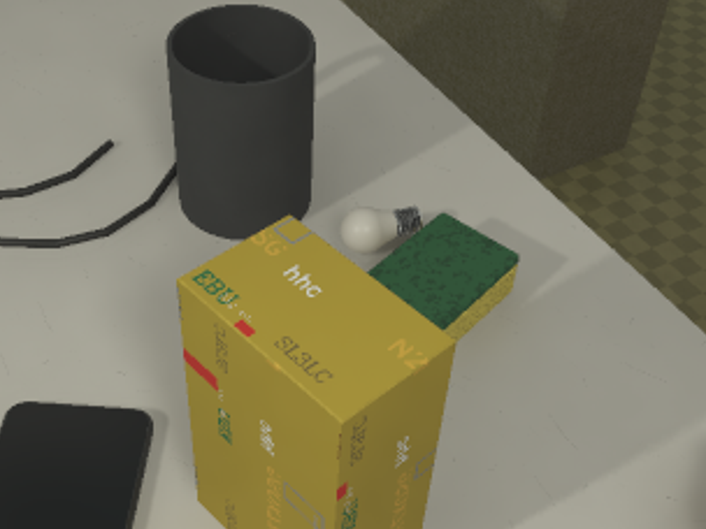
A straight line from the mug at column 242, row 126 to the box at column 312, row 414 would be 257 millimetres long.
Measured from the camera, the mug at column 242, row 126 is 589 millimetres away.
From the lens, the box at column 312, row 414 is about 372 millimetres away.
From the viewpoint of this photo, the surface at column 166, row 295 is 611 millimetres away.
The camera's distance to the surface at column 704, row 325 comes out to 1509 millimetres.
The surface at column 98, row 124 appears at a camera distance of 725 millimetres.
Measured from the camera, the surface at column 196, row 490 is 516 millimetres away.
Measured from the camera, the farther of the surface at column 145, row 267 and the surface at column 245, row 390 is the surface at column 145, row 267.
